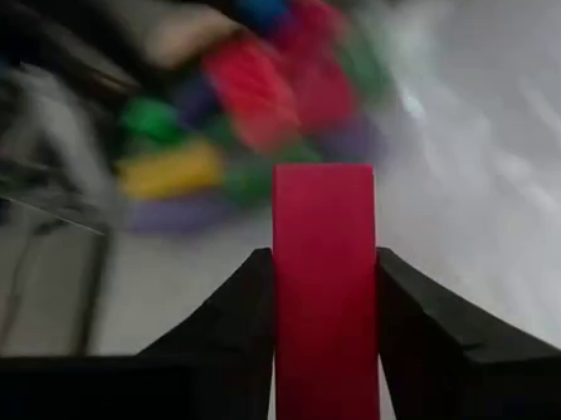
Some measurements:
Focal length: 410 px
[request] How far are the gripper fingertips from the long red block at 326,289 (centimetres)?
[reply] 1.5 centimetres
